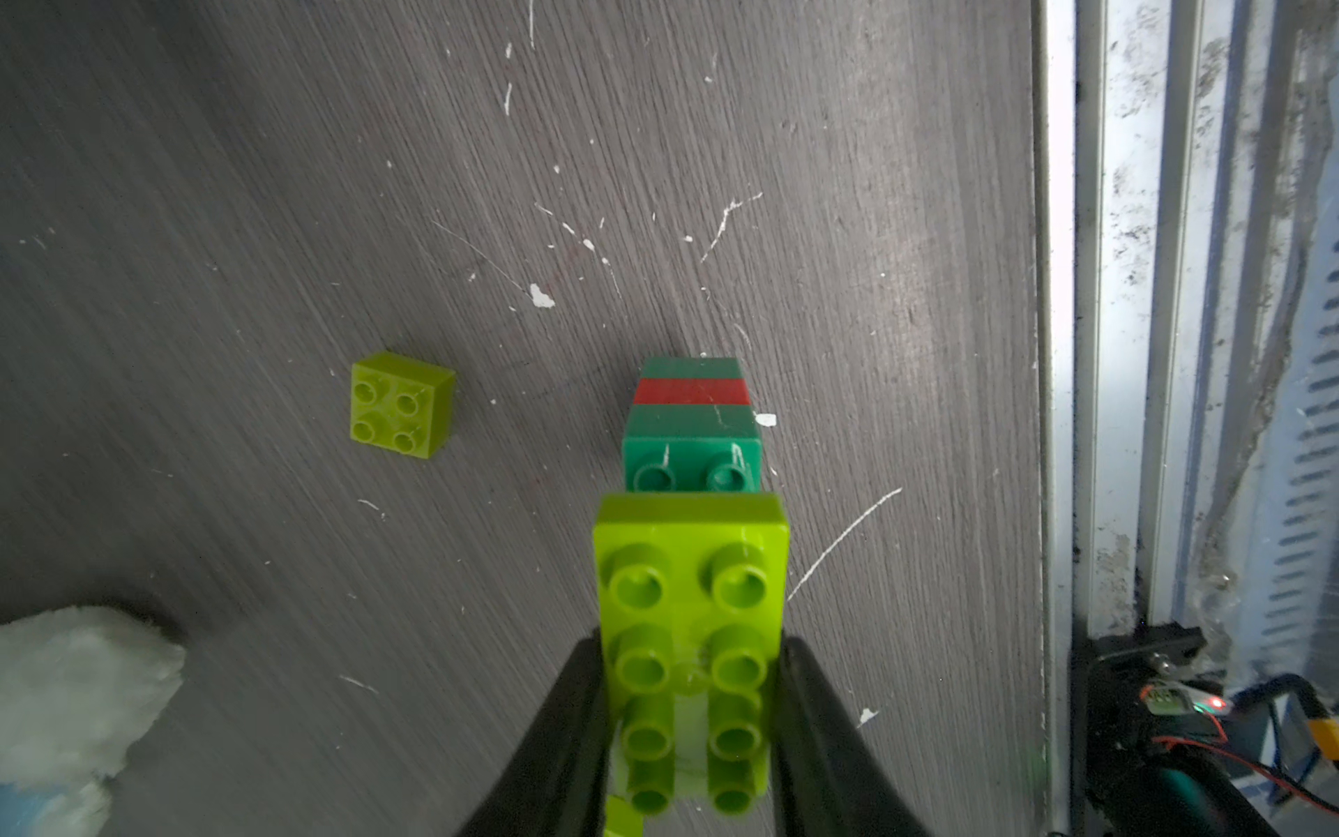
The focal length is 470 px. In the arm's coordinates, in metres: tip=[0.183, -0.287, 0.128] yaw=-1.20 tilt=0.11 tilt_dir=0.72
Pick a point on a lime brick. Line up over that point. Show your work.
Lime brick: pixel (690, 553)
Where the gripper would land: (682, 667)
Offset right in the picture ≈ 0.001 m
Offset up in the picture ≈ 0.039 m
Picture right, in the arm's axes = (cos(yaw), sin(yaw)) = (cos(-1.20), sin(-1.20)) = (0.362, -0.932)
Picture up, in the arm's axes = (-sin(yaw), cos(yaw)) = (0.932, 0.362)
Move = offset right × picture right + offset up × picture up = 0.001 × (0.362, -0.932) + 0.039 × (0.932, 0.362) = (0.037, 0.013) m
Target = tip + move = (0.183, -0.287) + (0.037, 0.013) = (0.220, -0.274) m
Length of the move = √(0.037² + 0.013²) = 0.039 m
Lined up to begin with (within 0.02 m)? 0.039 ≥ 0.02, so no
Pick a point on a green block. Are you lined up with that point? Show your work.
Green block: pixel (402, 388)
Where the gripper would land: (682, 667)
Offset right in the picture ≈ -0.114 m
Offset up in the picture ≈ 0.022 m
Picture right, in the arm's axes = (cos(yaw), sin(yaw)) = (cos(-1.20), sin(-1.20)) = (0.362, -0.932)
Picture up, in the arm's axes = (-sin(yaw), cos(yaw)) = (0.932, 0.362)
Move = offset right × picture right + offset up × picture up = -0.114 × (0.362, -0.932) + 0.022 × (0.932, 0.362) = (-0.021, 0.114) m
Target = tip + move = (0.183, -0.287) + (-0.021, 0.114) = (0.162, -0.173) m
Length of the move = √((-0.021)² + 0.114²) = 0.116 m
Lined up (within 0.02 m)? 0.116 ≥ 0.02, so no
